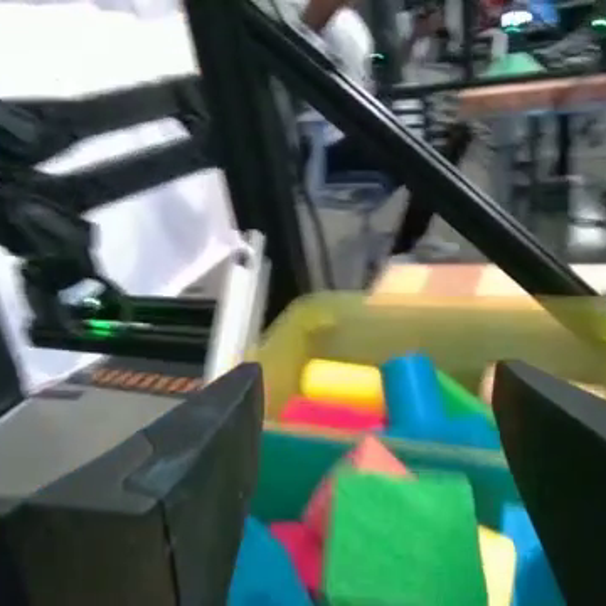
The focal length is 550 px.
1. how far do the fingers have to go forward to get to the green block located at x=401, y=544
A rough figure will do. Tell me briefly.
2 centimeters along the approach axis.
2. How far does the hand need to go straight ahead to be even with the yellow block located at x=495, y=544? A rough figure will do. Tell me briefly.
Still 4 centimeters.
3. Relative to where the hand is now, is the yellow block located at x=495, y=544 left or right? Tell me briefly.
Right, that's it.
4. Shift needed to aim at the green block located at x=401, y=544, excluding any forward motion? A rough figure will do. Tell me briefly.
1 centimeter right and 6 centimeters down.
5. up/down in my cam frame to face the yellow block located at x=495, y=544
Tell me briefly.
It's down.
